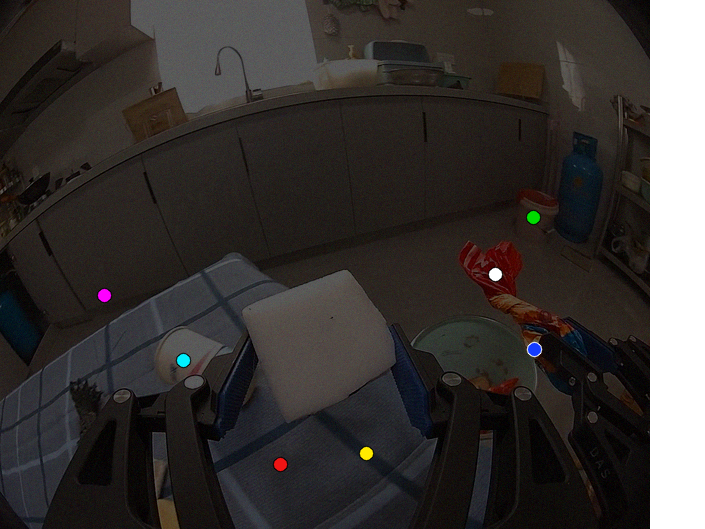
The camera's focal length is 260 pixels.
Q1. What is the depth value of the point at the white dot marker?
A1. 7.4 inches

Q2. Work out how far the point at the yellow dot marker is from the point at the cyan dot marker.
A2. 7.0 inches

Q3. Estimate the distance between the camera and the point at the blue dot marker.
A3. 4.9 inches

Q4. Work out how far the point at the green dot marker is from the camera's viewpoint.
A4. 40.4 inches

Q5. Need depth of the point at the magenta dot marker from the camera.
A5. 41.6 inches

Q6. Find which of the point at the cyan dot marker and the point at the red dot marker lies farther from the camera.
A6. the point at the cyan dot marker

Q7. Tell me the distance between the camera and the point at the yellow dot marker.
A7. 6.6 inches

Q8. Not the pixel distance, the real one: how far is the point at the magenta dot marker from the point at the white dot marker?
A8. 64.2 inches

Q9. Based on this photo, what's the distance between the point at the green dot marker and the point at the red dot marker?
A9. 58.2 inches

